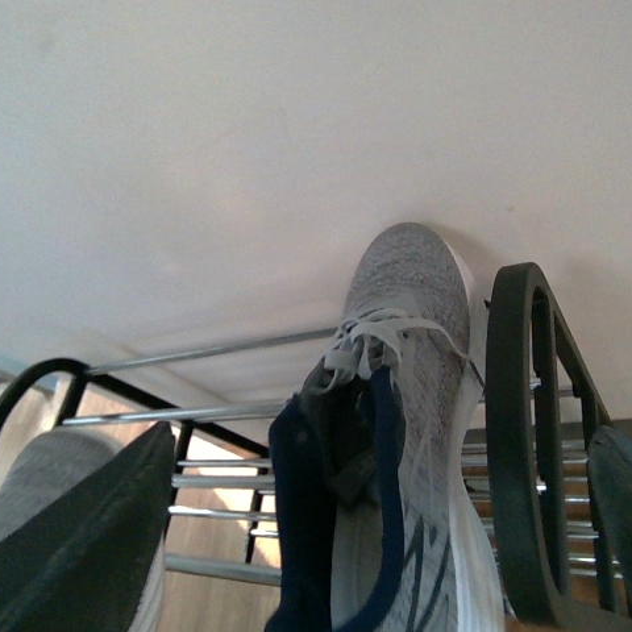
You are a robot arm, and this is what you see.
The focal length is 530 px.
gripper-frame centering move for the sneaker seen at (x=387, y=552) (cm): right: 1 and down: 10
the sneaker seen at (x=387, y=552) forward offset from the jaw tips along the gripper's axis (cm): 5
